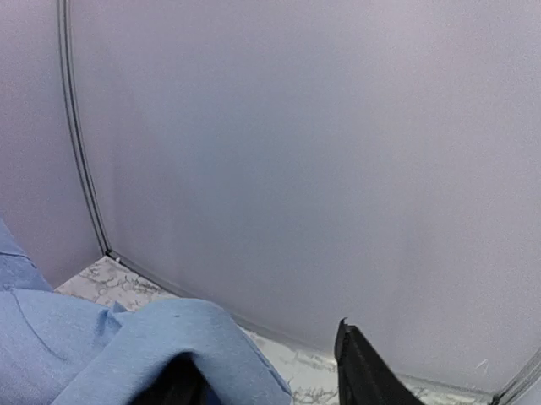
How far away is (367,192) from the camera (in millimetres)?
387

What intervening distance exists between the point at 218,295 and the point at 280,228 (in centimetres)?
28.3

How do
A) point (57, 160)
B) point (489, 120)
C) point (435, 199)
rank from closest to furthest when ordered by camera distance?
point (489, 120) → point (435, 199) → point (57, 160)

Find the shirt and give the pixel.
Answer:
(127, 346)

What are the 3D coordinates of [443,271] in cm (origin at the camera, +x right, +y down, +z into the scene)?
(26.6, 10.5, 36.6)

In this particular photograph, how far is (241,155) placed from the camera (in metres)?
0.473

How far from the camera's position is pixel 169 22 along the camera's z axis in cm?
43.6

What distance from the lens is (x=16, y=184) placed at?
59.6cm

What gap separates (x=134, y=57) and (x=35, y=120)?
0.385 m

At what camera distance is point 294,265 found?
50.5cm

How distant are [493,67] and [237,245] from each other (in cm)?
51.2

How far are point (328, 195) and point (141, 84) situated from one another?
1.410ft

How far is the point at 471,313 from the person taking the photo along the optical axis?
0.360 metres

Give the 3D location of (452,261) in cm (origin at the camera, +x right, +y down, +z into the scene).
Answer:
(27.3, 8.9, 35.3)

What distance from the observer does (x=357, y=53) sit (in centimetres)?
32.0

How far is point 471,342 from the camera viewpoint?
1.228 ft

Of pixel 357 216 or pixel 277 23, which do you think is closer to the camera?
pixel 277 23

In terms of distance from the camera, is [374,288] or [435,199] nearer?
[435,199]
